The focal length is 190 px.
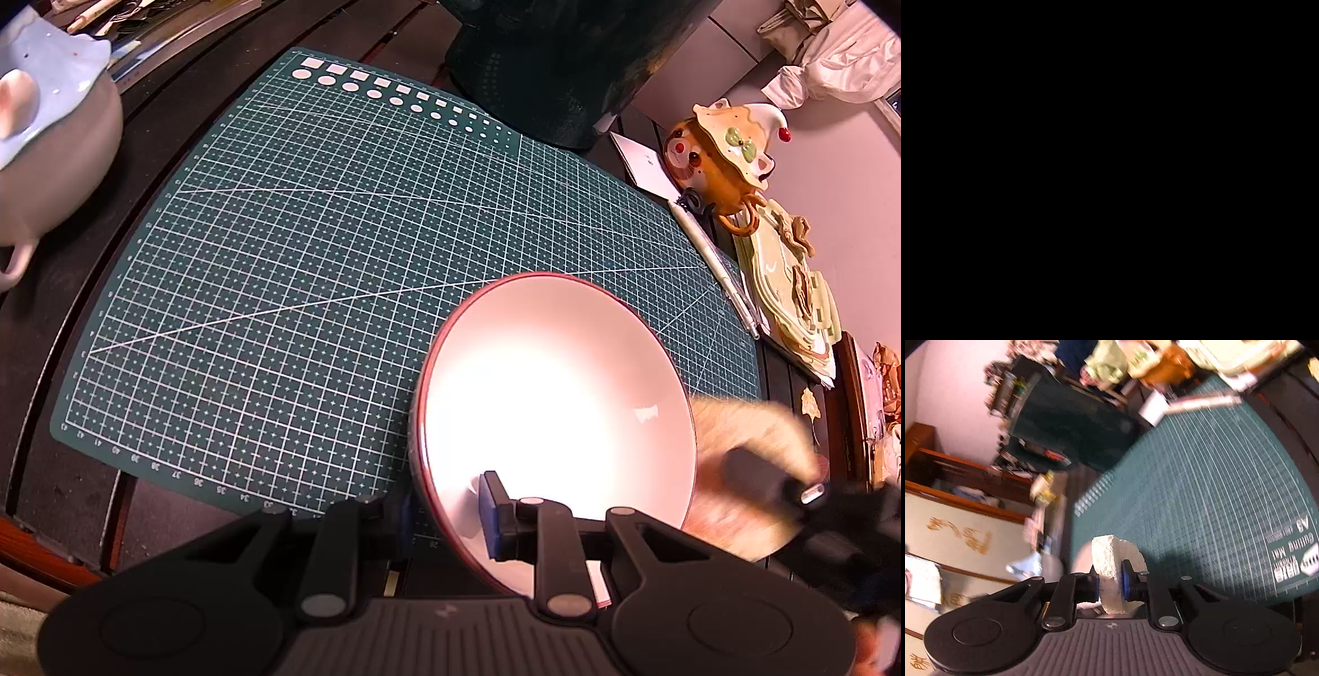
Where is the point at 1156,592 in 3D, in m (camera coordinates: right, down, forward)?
(0.018, 0.030, 0.077)

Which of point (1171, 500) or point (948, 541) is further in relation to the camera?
point (948, 541)

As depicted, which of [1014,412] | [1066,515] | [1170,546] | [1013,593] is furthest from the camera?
[1066,515]

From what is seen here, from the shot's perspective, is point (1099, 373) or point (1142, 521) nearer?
point (1142, 521)

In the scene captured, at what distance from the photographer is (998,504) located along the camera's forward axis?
2735 mm

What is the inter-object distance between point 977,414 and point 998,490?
3.985 feet

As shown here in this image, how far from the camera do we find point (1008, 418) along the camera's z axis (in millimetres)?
1779

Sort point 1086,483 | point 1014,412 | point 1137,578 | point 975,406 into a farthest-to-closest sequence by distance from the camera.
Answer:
point 975,406 > point 1086,483 > point 1014,412 > point 1137,578

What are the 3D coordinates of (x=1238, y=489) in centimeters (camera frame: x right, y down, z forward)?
(12.6, -3.2, 16.3)

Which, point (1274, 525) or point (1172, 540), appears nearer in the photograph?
point (1274, 525)

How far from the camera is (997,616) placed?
0.053 metres

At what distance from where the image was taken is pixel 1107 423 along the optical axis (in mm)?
329

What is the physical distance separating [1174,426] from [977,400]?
8.057ft

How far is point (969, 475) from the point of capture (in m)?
2.141

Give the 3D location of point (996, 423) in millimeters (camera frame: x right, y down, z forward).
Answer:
(-1421, -1192, 1818)

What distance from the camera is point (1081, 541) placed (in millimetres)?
439

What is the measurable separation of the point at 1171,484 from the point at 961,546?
1950mm

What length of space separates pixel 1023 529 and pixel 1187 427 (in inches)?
80.70

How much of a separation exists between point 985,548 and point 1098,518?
5.655 ft

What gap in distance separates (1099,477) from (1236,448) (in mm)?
326

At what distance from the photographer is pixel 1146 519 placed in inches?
10.76

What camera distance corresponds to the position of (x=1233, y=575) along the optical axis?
149 millimetres

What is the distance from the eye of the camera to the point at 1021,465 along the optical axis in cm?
225.5
